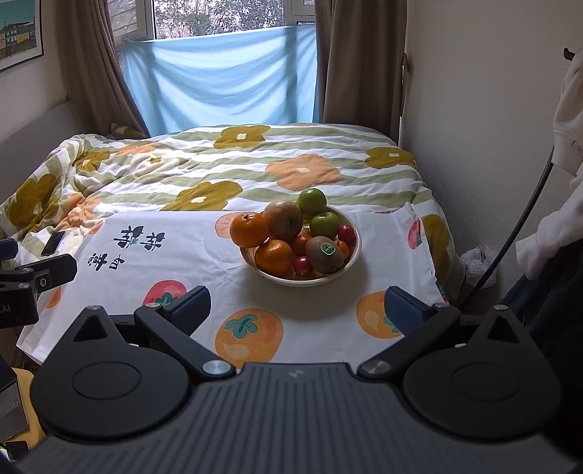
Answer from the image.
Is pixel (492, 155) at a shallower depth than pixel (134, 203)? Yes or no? yes
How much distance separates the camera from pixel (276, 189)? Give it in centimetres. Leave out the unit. 94.7
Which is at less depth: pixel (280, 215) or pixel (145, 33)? pixel (280, 215)
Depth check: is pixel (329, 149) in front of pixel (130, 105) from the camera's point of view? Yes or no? yes
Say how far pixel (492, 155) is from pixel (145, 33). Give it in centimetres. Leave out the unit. 200.1
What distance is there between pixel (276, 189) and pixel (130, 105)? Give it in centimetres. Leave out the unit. 137.3
